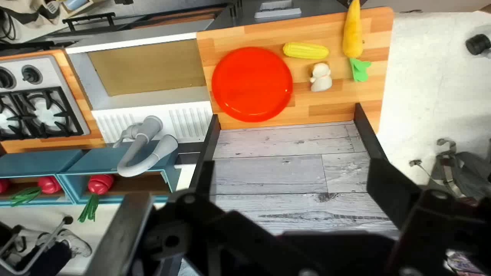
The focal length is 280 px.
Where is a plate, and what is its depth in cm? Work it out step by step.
Position in the image: (252, 84)
Edge pixels: (211, 84), (292, 84)
Apparent size = 292 − 211 = 81 px
Physical size ≈ 18.4 cm
Distance from the camera = focal length × physical size / apparent size = 280 × 18.4 / 81 = 63.6 cm
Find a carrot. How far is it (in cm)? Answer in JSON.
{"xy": [351, 34], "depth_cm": 53.8}
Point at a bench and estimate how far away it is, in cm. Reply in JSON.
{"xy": [337, 107], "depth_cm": 64.9}
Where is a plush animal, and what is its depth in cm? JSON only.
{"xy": [322, 78], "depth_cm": 59.6}
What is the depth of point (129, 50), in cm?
72.4
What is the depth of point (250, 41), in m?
0.60
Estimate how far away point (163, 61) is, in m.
0.74
